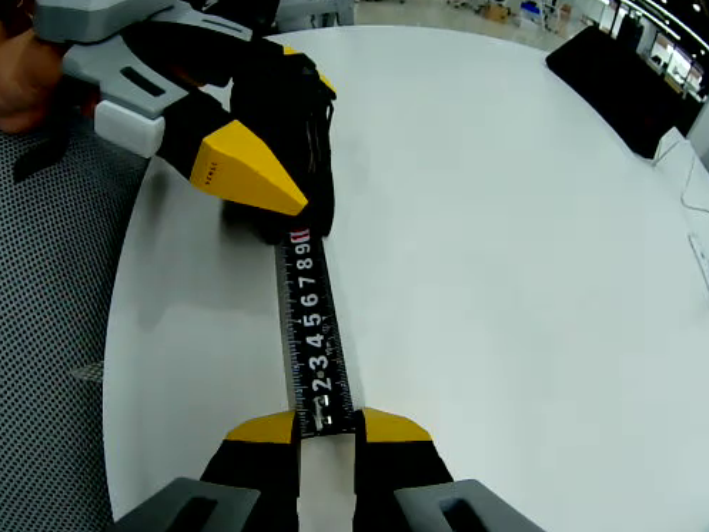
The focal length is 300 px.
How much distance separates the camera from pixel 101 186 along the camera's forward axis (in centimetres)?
18.3

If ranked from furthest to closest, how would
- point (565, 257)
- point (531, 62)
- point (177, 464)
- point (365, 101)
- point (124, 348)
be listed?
1. point (531, 62)
2. point (365, 101)
3. point (565, 257)
4. point (124, 348)
5. point (177, 464)

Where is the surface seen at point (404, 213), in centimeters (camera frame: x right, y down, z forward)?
(3.1, -3.2, 18.3)

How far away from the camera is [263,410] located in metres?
0.13

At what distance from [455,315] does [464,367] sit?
2.8 centimetres

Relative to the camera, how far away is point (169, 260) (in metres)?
0.16

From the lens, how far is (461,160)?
0.21m

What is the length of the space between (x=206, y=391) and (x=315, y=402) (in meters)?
0.06

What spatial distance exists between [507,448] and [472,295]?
0.284 ft

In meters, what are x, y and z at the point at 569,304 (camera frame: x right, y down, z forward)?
(0.138, 0.025, 0.156)

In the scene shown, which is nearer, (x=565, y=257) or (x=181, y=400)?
(x=181, y=400)

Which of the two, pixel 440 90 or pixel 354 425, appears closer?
pixel 354 425

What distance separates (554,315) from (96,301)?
1.031 feet

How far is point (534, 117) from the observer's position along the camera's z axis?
0.803 feet

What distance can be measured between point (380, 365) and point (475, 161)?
6.42 inches

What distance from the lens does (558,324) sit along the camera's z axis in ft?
0.49

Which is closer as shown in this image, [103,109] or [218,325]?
[103,109]

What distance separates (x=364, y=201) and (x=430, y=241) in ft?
0.16

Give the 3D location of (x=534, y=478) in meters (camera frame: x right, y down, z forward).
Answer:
(0.099, 0.113, 0.110)

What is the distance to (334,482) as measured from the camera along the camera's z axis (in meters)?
0.11

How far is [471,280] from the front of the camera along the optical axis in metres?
0.16

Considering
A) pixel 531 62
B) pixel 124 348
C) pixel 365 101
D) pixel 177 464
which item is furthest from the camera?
pixel 531 62

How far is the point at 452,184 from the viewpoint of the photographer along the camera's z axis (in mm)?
195
